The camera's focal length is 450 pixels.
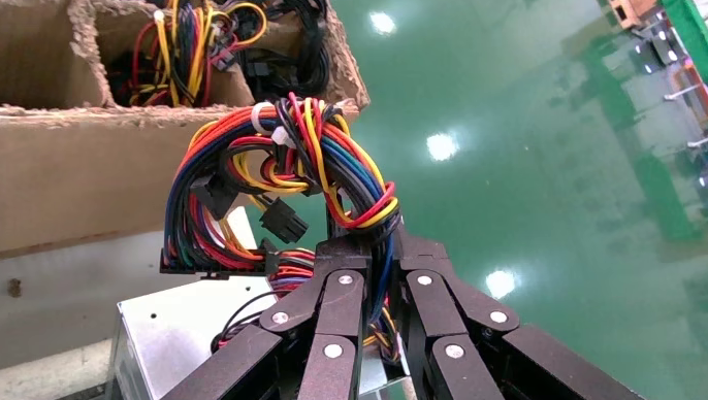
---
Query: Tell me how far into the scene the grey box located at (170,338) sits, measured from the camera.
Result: about 0.236 metres
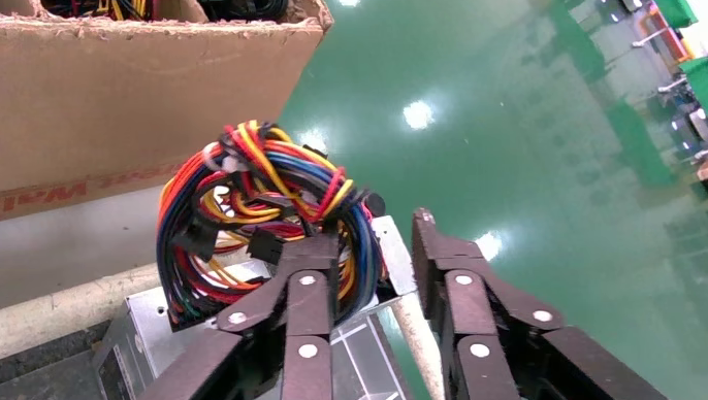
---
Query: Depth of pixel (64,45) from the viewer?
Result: about 0.230 metres
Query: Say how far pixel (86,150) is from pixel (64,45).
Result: about 0.095 metres
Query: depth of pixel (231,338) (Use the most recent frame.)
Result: about 0.090 metres
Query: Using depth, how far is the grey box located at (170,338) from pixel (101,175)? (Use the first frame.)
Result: about 0.114 metres
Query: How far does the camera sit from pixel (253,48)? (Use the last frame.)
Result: about 0.321 metres
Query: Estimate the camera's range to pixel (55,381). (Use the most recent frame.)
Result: about 0.308 metres
